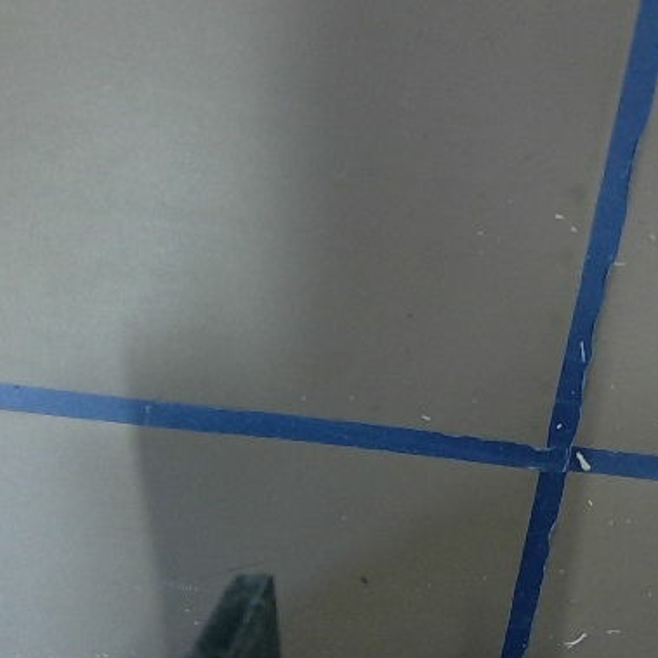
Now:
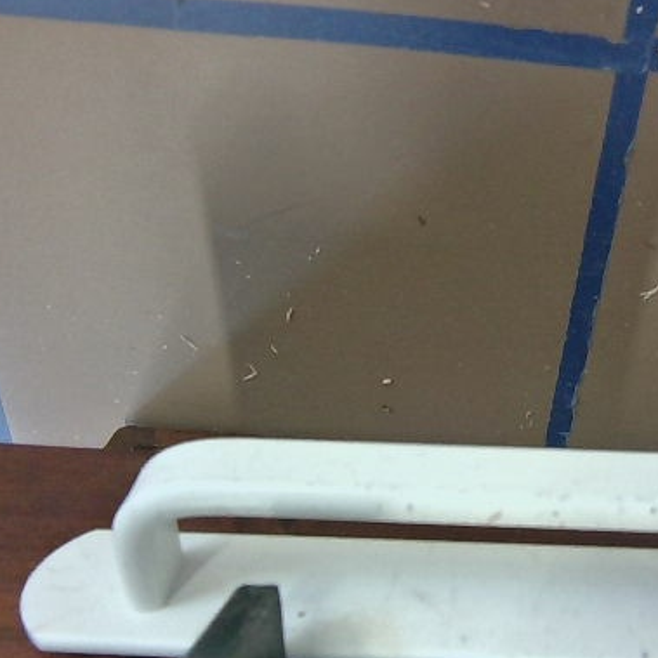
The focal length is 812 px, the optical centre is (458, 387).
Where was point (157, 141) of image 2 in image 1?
[118, 511]
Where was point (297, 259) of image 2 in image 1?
hidden
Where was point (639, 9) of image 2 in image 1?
[559, 426]
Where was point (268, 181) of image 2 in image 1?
[221, 545]
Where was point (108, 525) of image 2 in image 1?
out of view
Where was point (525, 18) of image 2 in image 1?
[460, 429]
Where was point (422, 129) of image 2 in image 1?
[367, 508]
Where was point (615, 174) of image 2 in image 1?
[540, 548]
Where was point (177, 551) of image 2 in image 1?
out of view
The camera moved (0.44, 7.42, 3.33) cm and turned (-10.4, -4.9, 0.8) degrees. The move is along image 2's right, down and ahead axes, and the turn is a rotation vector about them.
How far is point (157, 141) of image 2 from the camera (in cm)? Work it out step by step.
Match in image 1: (118, 511)
Lens distortion: small
Corrected for the turn = (118, 511) rotated by (10.4, 4.9, -0.8) degrees = (201, 365)
Shift in y = 365 − 141 = 224 px
Pixels from centre = 365 − 387 = -22 px
Depth = (focal length × move down − pixels from centre × move ahead) ÷ shift = (812 × 7.42 − (-22) × 3.33) ÷ 224 = (6025.04 − (-73.26)) ÷ 224 = 6098.3 ÷ 224 = 27.2 cm
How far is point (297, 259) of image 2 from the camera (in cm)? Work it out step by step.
Match in image 1: hidden, so can't triangulate
Depth ≈ 29.3 cm
